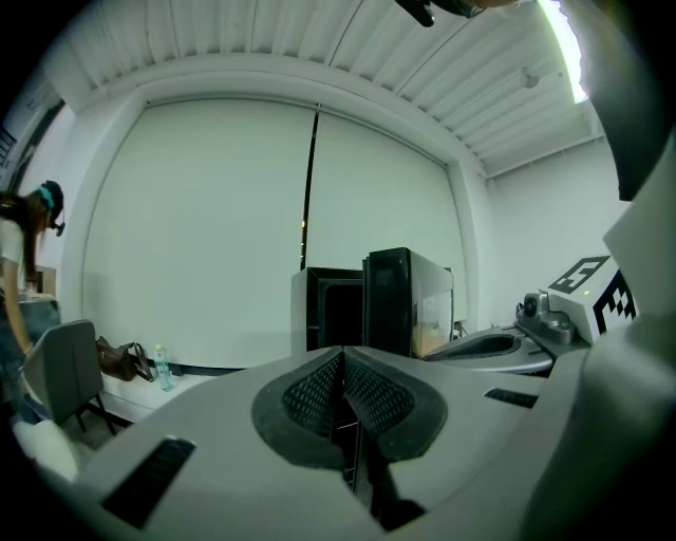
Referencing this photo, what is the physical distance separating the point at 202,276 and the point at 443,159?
266.6 centimetres

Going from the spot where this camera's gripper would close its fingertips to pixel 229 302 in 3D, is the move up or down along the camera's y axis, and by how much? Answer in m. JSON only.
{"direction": "down", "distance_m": 0.130}

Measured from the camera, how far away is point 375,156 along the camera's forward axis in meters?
1.252

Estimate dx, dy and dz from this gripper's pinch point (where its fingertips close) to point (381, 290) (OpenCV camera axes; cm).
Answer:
(2.7, -3.7, 1.7)

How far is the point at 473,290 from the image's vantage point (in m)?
1.397

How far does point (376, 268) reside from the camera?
130mm

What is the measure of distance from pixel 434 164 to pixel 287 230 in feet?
6.392

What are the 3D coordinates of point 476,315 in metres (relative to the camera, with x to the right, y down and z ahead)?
(1.456, 0.483, 1.336)

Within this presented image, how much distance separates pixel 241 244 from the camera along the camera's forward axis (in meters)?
0.823

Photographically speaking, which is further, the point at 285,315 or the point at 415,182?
the point at 415,182

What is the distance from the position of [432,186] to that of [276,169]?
157.1 centimetres

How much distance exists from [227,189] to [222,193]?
1.64 inches

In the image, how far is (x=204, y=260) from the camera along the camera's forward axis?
2.421 feet

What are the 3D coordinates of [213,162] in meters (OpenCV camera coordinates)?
(-0.814, -0.703, 0.765)

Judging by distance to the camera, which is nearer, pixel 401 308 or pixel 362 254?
pixel 401 308

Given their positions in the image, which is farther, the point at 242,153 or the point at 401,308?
the point at 242,153

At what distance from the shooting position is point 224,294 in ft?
2.522

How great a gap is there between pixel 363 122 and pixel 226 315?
1962 millimetres

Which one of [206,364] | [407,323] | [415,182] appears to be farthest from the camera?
[415,182]

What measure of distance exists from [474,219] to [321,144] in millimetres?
1766

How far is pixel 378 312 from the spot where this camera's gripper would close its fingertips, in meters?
0.035

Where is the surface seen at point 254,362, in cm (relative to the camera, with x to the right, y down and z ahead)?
(-49.0, 54.3, 78.6)

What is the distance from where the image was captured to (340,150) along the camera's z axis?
1135mm

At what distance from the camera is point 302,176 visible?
99.0 centimetres

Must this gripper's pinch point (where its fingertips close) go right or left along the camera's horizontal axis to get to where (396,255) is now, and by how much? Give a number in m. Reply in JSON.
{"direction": "right", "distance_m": 0.040}

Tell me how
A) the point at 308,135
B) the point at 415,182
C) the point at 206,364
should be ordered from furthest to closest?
the point at 415,182
the point at 308,135
the point at 206,364

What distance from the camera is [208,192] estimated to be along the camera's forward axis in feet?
2.480
